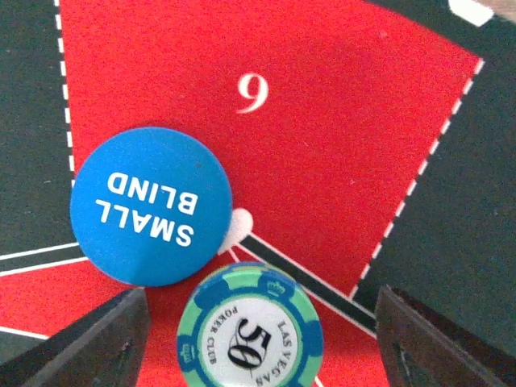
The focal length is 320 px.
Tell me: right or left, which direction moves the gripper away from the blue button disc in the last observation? right
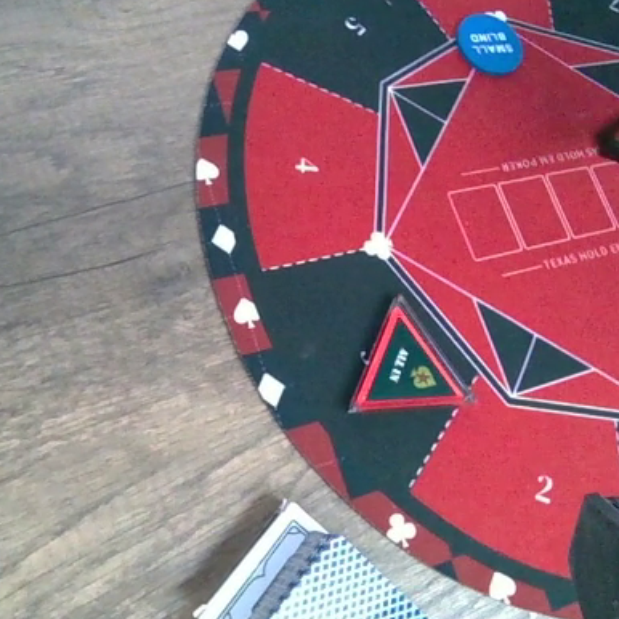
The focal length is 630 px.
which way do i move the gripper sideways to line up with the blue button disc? right
